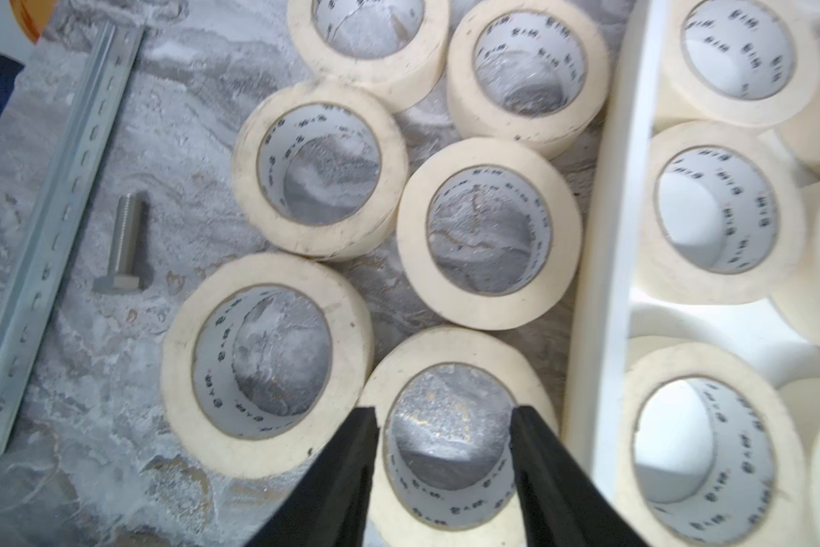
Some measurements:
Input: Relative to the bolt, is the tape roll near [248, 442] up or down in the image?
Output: Down.
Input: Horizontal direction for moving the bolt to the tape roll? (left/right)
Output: Right.
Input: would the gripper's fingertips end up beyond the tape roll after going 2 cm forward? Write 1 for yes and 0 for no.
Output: 0
